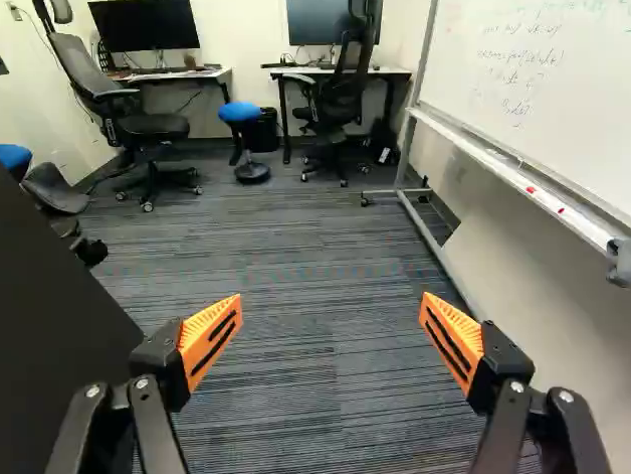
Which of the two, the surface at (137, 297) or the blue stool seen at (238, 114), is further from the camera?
blue stool seen at (238, 114)
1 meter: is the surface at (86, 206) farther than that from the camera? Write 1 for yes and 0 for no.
1
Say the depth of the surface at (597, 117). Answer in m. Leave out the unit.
0.53
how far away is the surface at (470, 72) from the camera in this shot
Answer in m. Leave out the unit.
0.97
